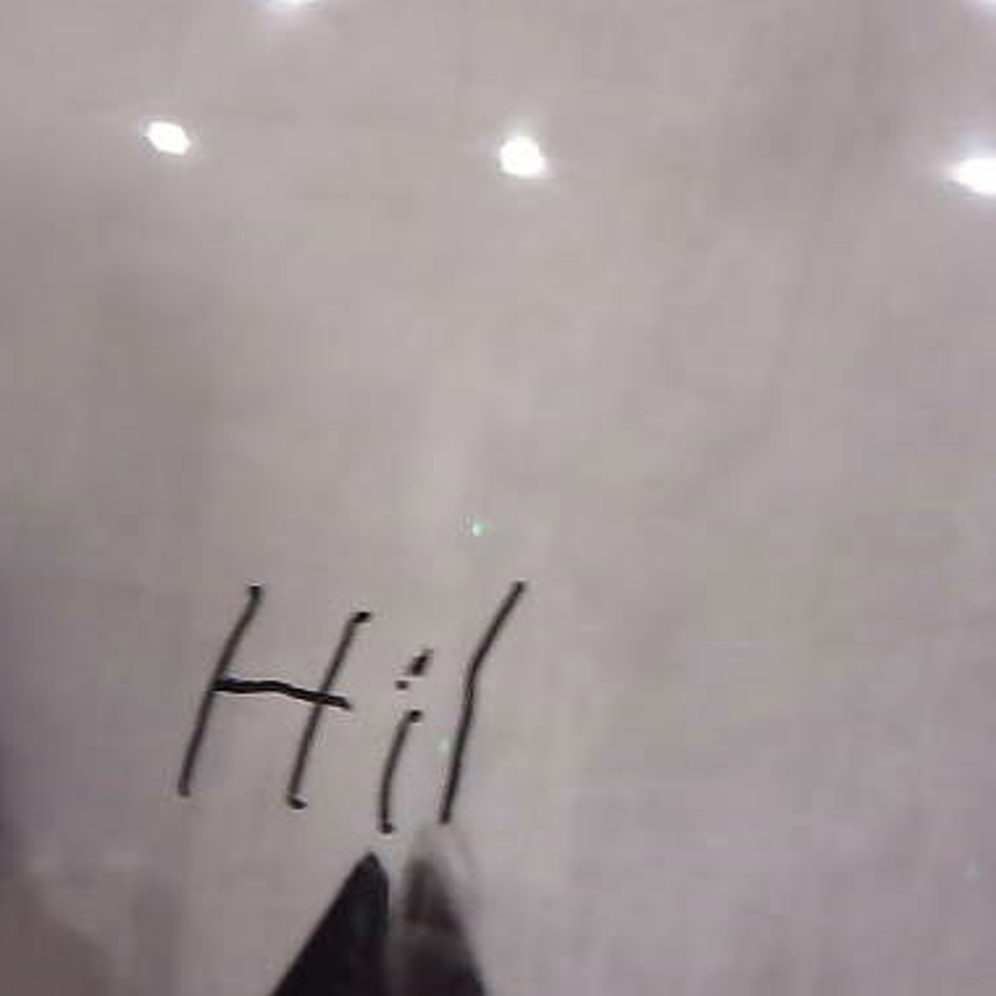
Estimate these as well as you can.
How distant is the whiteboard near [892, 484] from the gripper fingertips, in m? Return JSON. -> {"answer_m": 0.196}
